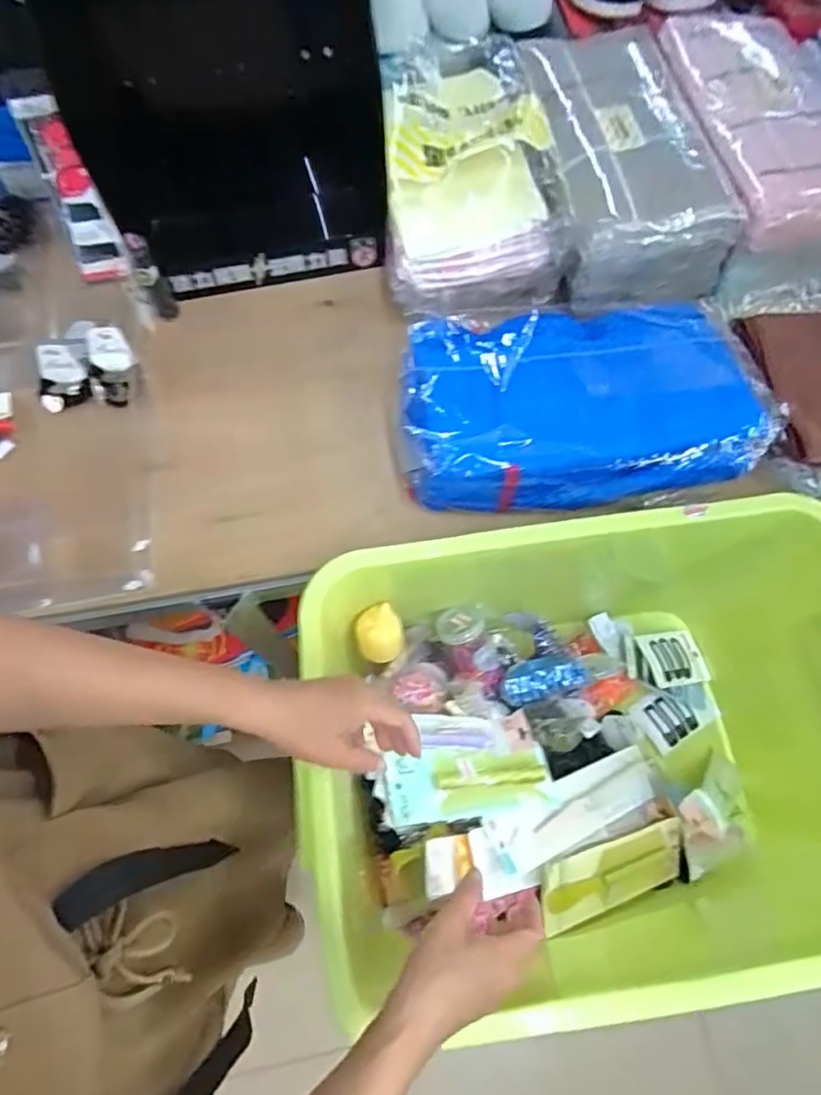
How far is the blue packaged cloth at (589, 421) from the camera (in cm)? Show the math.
Edge pixels: (398, 421), (773, 402)
Physical size ≈ 38.8 cm
Size in pixels = sqrt((773 - 398)^2 + (421 - 402)^2) = 375 px
Focal length ≈ 580 px
Distance = focal length * physical size / size in pixels = 580 * 38.8 / 375 = 60.0 cm
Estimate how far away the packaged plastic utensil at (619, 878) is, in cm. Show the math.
Edge pixels: (541, 906), (682, 841)
Physical size ≈ 16.6 cm
Size in pixels = sqrt((682 - 541)^2 + (906 - 841)^2) = 155 px
Distance = focal length * physical size / size in pixels = 580 * 16.6 / 155 = 62.1 cm
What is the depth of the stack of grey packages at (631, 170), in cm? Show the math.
Edge pixels: (613, 30), (668, 301)
Physical size ≈ 32.0 cm
Size in pixels = sqrt((668 - 613)^2 + (301 - 30)^2) = 277 px
Distance = focal length * physical size / size in pixels = 580 * 32.0 / 277 = 67.0 cm
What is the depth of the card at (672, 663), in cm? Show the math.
Edge pixels: (635, 638), (710, 680)
Physical size ≈ 11.6 cm
Size in pixels = sqrt((710 - 635)^2 + (680 - 638)^2) = 86 px
Distance = focal length * physical size / size in pixels = 580 * 11.6 / 86 = 78.2 cm
